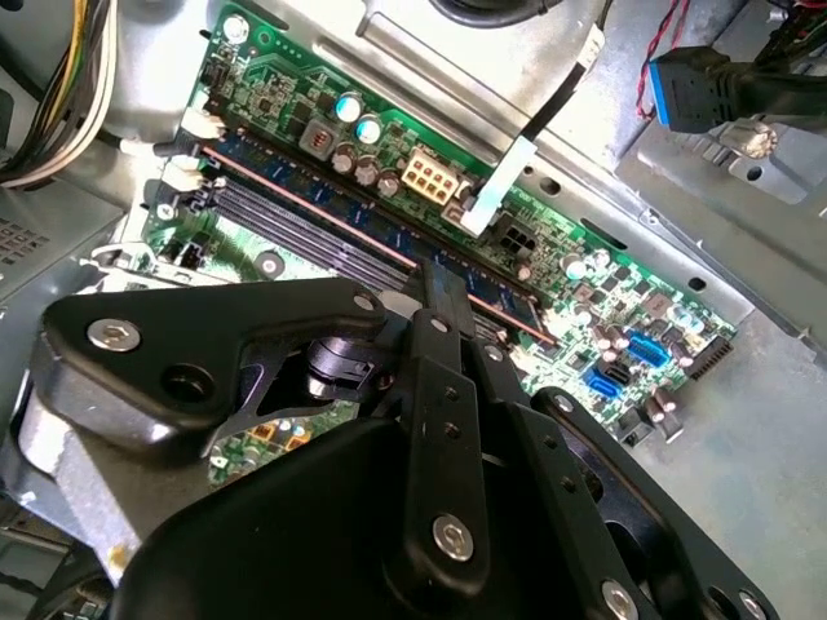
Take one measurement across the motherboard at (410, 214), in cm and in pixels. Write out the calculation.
Actual size ≈ 24.1 cm
Edge pixels: (183, 126), (731, 338)
Size in the image = √((731 - 183)² + (338 - 126)²) = 588 px
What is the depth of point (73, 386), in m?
0.064
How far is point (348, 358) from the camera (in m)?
0.107
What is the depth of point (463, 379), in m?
0.099
